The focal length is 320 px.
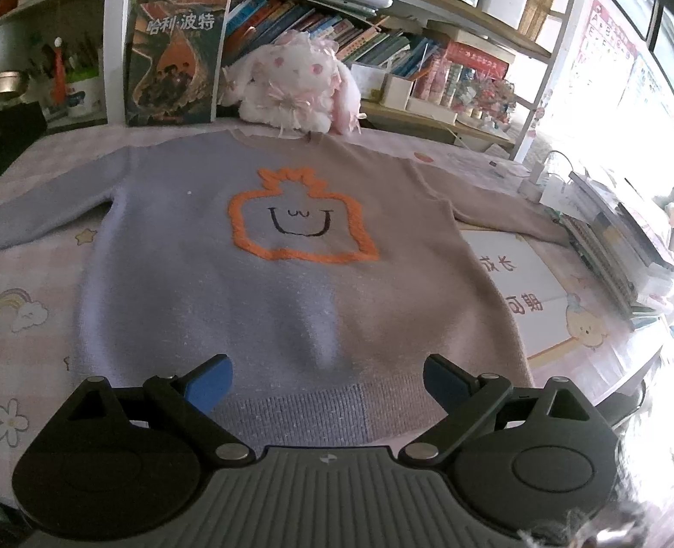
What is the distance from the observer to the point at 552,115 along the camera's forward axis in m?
0.96

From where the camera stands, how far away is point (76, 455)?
0.04m

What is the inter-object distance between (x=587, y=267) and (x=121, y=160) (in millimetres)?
724

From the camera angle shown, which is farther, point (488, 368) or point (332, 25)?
point (332, 25)

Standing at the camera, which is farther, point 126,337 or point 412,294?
point 412,294

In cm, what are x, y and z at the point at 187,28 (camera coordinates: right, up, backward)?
(-23.1, 39.2, -35.8)

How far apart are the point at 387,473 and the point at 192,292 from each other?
0.21 metres

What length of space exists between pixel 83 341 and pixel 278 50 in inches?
18.77

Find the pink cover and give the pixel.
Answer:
[31,296]

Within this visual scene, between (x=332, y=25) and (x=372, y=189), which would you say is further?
(x=332, y=25)

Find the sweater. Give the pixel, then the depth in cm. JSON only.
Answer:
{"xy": [294, 261], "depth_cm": 26.4}

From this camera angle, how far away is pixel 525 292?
334mm

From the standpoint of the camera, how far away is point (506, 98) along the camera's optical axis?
2.094ft

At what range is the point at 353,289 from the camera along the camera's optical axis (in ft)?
0.85

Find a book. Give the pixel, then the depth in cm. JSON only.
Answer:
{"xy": [175, 58], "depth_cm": 38.3}

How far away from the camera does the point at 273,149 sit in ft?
1.38

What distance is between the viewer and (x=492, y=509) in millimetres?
37

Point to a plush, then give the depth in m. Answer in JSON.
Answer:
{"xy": [294, 93], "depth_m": 0.452}

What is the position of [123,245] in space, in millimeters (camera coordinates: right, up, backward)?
(-189, 27, -240)

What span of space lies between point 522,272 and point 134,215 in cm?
45.0

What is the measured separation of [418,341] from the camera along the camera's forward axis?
23.9 cm
